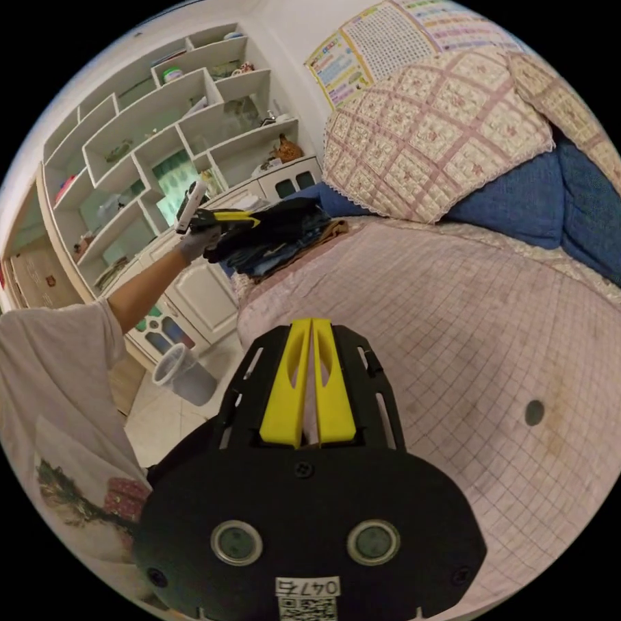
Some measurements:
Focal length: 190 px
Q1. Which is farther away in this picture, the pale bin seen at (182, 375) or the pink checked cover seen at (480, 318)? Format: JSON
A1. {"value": "pale bin"}

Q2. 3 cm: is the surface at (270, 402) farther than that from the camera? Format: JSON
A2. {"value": true}

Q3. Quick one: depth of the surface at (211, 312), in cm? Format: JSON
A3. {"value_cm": 156.5}

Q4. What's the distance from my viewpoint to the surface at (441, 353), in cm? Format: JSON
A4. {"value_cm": 22.7}

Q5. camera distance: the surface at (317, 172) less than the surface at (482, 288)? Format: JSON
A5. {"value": false}

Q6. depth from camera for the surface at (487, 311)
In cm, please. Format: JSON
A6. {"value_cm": 22.8}

